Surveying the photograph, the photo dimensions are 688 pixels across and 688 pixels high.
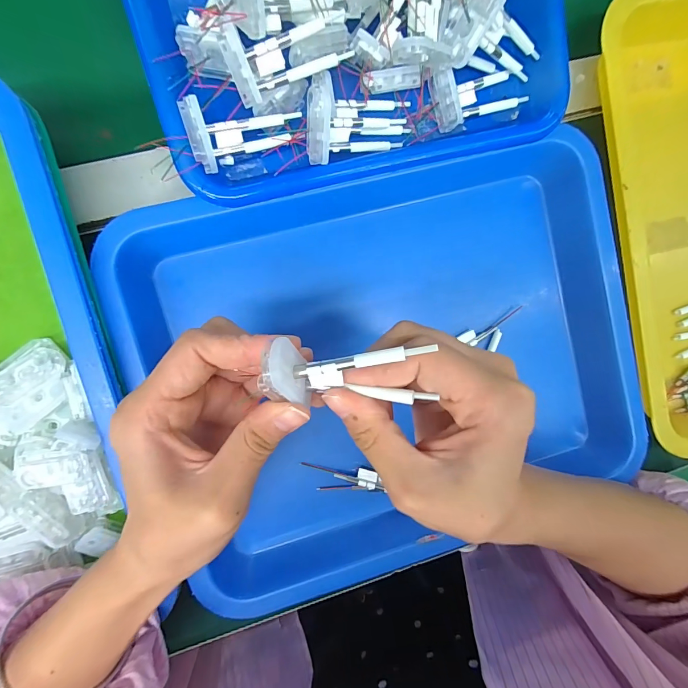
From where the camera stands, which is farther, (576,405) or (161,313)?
(576,405)

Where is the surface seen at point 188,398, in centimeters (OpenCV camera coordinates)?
(-6.4, 2.3, 14.4)

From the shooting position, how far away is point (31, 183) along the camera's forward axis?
0.184 meters

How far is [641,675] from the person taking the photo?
17.1cm

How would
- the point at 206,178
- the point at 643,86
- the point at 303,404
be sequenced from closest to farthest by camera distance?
the point at 303,404, the point at 206,178, the point at 643,86

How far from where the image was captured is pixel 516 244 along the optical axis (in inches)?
10.69

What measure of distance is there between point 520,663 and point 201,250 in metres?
0.306

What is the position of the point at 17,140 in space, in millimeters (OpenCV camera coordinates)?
(-168, -104, 181)

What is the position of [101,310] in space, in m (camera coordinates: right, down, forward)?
(-0.141, -0.019, 0.205)

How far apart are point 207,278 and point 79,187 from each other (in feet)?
0.308

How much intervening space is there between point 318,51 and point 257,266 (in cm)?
12.8

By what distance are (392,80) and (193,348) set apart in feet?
0.653

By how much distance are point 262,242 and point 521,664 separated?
288mm

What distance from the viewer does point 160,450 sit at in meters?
0.135

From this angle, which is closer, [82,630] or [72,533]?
[82,630]

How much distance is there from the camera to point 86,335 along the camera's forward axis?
192 mm

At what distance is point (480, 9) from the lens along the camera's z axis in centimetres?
19.4

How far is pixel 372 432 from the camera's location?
5.63 inches

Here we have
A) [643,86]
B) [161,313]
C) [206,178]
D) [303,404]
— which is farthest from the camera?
[643,86]

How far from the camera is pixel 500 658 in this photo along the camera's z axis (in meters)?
0.194

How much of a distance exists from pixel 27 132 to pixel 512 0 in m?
0.290

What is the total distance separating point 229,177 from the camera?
226 millimetres
